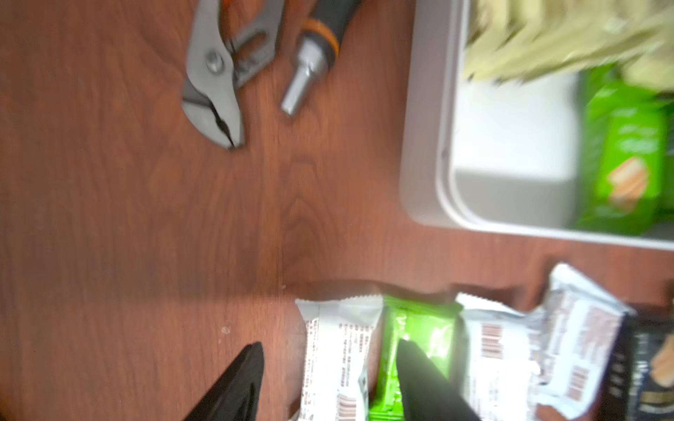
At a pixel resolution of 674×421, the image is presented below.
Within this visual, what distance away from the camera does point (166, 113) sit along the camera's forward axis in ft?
0.48

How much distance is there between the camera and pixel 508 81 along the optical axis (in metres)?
0.15

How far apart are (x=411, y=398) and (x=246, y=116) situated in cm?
15.8

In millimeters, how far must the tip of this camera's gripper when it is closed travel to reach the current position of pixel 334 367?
52

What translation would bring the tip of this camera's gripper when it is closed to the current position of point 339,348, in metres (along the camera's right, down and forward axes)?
(0.004, 0.023, 0.042)

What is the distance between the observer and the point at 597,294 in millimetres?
154

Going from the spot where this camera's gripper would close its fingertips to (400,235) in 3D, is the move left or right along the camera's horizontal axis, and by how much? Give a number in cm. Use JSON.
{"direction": "right", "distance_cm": 4.4}

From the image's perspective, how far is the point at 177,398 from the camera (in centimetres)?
15.4

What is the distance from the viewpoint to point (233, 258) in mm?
151

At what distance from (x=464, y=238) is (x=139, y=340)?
0.723ft

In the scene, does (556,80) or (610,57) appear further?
(556,80)

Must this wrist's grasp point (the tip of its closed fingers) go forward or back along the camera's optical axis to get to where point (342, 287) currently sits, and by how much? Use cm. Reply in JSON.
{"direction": "forward", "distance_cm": 6.0}

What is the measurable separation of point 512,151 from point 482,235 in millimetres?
56

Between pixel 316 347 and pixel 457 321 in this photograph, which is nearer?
pixel 316 347

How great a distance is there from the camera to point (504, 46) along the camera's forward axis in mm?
115

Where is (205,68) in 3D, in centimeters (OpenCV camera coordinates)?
(-7.3, -7.8, 13.5)

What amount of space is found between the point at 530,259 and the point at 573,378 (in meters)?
0.08

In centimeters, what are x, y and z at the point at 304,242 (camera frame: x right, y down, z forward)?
(-1.8, 1.7, 15.3)

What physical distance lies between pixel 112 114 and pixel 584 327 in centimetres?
32.7

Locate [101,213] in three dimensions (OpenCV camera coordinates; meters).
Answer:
(-0.144, -0.001, 0.146)

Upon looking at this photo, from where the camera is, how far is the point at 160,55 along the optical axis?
14.5cm

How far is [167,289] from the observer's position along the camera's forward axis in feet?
0.49

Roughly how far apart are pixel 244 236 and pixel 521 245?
0.611ft

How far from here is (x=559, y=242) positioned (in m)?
0.16
